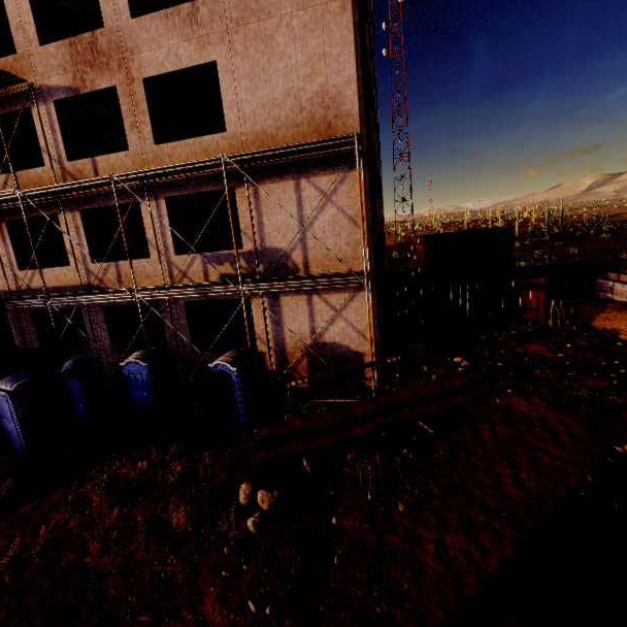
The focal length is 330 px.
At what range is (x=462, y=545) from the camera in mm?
6028

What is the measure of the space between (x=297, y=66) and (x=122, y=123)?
36.3 feet

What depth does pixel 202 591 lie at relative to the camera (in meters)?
5.75

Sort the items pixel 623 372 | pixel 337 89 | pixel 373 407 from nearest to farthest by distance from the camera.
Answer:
pixel 373 407, pixel 337 89, pixel 623 372

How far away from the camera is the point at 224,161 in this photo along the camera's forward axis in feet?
32.2

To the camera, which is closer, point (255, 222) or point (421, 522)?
point (421, 522)

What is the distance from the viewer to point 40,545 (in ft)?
23.1

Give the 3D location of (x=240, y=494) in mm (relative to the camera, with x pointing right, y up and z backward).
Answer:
(-1660, -4123, -7640)

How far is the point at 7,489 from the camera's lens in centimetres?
892

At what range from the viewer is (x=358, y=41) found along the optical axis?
390 inches

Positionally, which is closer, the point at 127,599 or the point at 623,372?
the point at 127,599

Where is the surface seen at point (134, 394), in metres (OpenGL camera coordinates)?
(-6.07, -2.73, -11.34)

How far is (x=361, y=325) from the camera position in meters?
11.9

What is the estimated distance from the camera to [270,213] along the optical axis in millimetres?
11647

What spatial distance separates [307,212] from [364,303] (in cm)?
373

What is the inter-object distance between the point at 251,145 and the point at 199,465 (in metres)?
10.1

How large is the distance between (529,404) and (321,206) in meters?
9.08

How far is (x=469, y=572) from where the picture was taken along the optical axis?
218 inches

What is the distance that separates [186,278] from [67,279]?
5.77m

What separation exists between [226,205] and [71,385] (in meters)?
11.2

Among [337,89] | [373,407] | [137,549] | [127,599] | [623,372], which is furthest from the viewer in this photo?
[623,372]

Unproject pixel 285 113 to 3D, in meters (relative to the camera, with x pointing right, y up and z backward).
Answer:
(-0.93, 6.57, -10.74)

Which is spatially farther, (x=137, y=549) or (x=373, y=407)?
(x=373, y=407)
